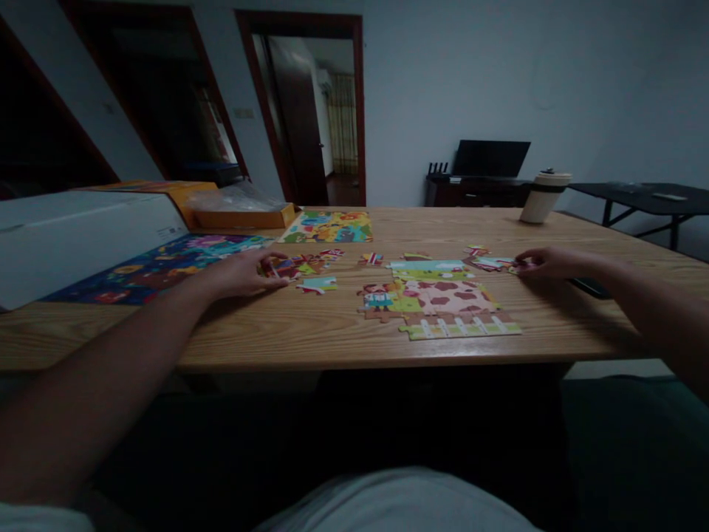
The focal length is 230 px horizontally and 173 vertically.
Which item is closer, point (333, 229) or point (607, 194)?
point (333, 229)

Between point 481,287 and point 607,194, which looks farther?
point 607,194

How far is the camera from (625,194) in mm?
1340

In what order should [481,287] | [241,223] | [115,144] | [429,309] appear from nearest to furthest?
[429,309], [481,287], [241,223], [115,144]

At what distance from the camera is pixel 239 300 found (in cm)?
39.0

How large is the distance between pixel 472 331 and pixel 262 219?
619 mm

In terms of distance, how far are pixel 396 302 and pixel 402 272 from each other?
10.2cm

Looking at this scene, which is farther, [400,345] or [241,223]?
[241,223]

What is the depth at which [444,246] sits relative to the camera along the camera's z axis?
53.6cm

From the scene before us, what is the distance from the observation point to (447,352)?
272 millimetres

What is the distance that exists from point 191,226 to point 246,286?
43.9cm

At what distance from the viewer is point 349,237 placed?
1.996 ft

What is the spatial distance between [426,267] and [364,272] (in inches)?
4.96

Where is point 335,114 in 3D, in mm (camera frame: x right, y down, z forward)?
(-402, -4531, 5246)

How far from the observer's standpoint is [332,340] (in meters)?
0.301

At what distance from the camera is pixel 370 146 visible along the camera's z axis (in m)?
2.329

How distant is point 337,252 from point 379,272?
13.1 centimetres

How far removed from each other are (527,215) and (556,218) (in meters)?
0.143

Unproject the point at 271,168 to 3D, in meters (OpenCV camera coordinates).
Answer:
(-0.852, -1.349, 2.544)

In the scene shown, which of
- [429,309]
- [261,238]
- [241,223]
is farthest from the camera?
[241,223]

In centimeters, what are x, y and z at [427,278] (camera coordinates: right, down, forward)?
(13.6, 3.1, 41.7)

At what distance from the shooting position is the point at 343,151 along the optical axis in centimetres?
597.4

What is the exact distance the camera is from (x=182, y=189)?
26.22 inches
